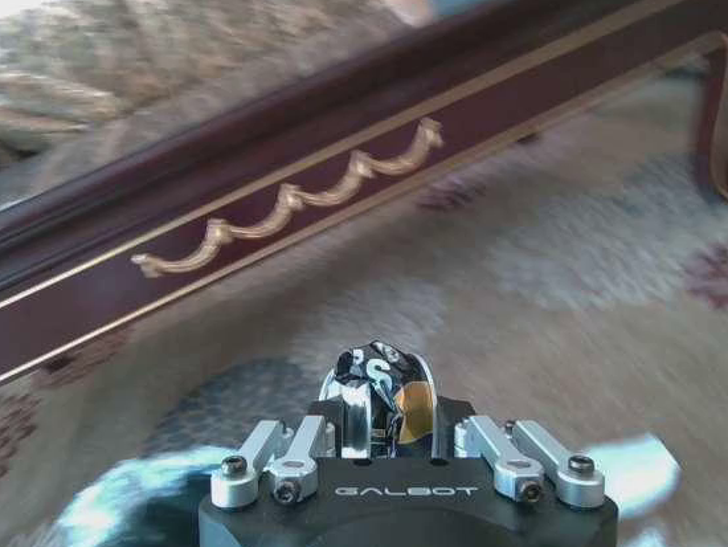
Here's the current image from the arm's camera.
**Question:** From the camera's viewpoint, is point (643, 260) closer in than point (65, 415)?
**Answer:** yes

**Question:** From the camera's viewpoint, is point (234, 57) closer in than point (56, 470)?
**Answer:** no

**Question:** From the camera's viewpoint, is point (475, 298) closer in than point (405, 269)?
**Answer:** yes

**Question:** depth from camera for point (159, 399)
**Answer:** 1104 mm

